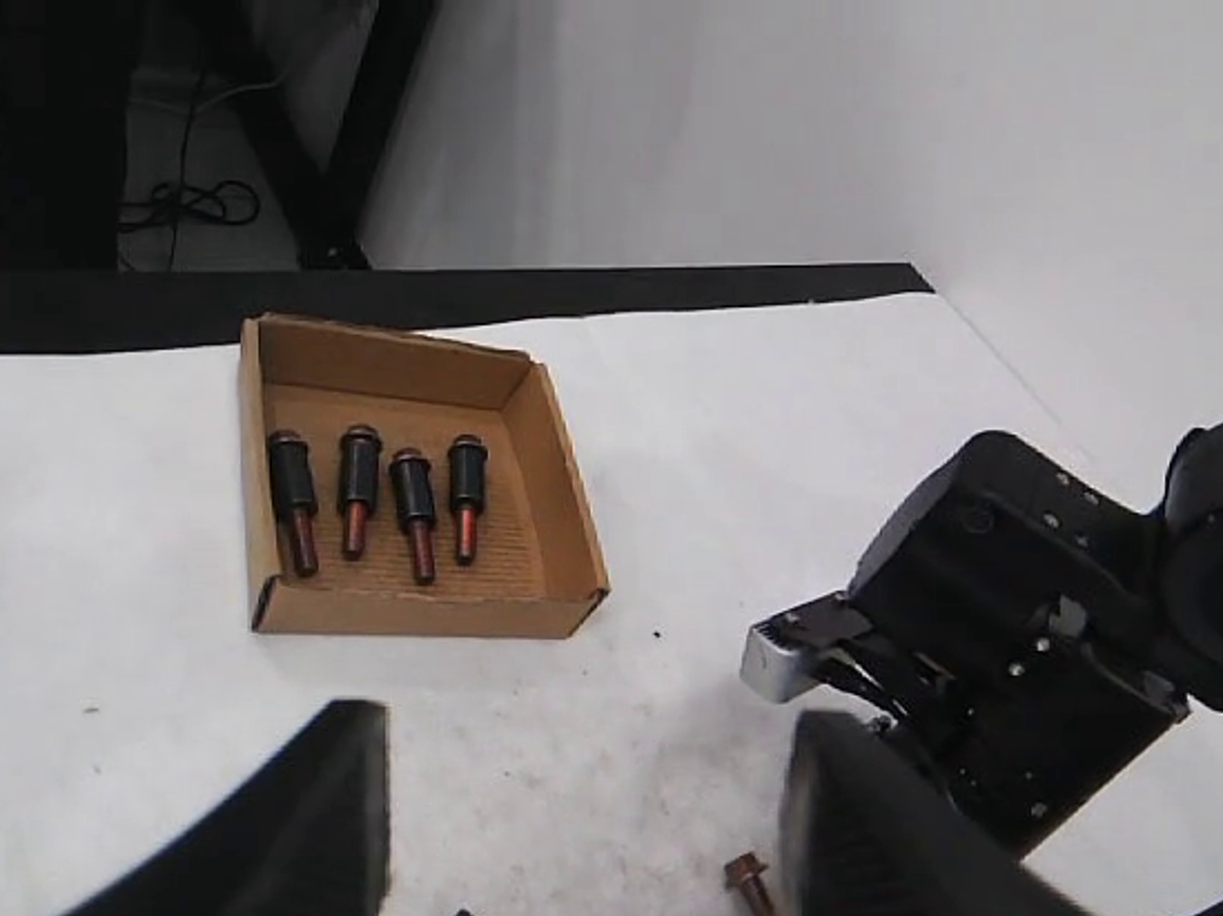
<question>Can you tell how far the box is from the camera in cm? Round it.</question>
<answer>Estimated at 47 cm.</answer>
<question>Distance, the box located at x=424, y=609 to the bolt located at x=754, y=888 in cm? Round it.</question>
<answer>I'd say 18 cm.</answer>
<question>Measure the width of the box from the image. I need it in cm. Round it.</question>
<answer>16 cm, roughly.</answer>
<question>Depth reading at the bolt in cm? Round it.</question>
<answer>I'd say 47 cm.</answer>
